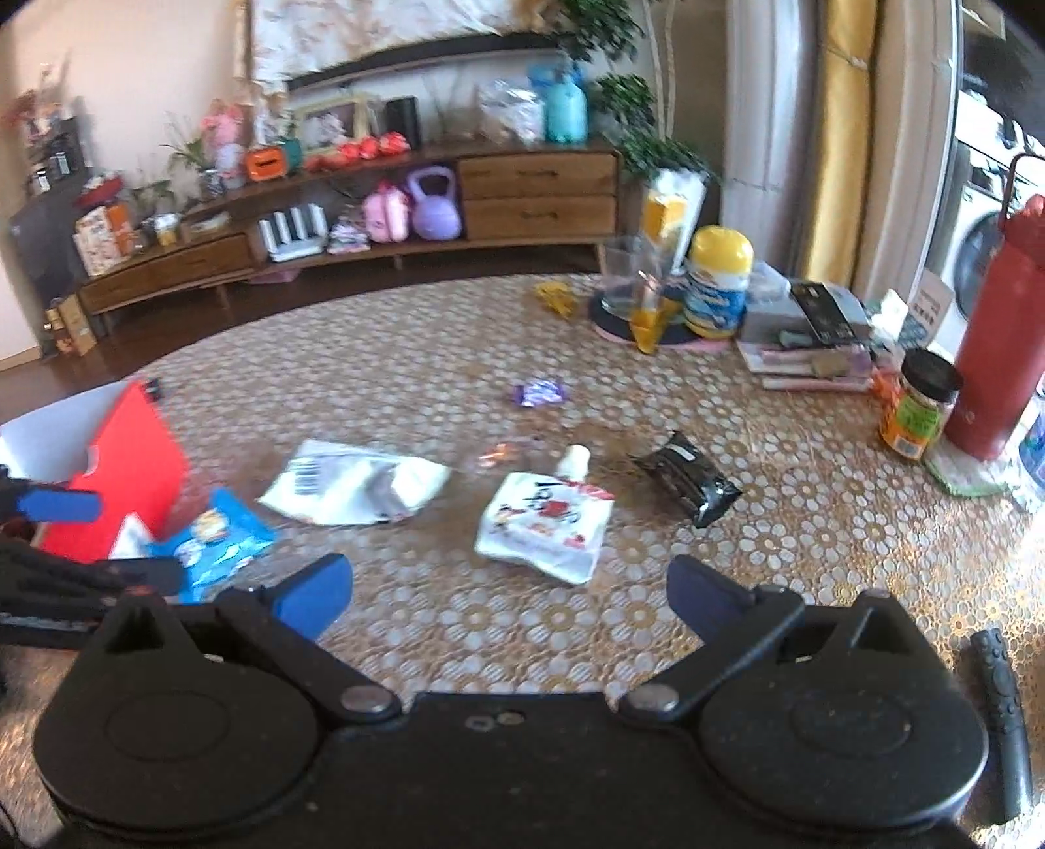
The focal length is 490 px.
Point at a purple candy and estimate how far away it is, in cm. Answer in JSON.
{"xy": [535, 393], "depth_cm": 40.9}
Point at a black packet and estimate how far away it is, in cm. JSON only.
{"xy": [680, 467], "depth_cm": 31.6}
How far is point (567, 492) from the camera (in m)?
0.310
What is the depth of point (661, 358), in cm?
45.3
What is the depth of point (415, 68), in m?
1.387
